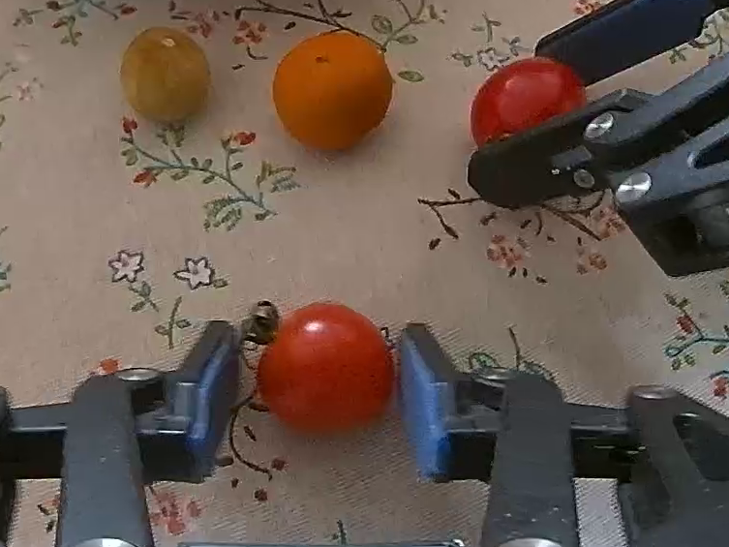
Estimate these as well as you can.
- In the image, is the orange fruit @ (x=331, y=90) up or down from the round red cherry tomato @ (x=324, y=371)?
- up
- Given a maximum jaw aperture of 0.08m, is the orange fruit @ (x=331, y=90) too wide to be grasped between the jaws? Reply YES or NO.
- NO
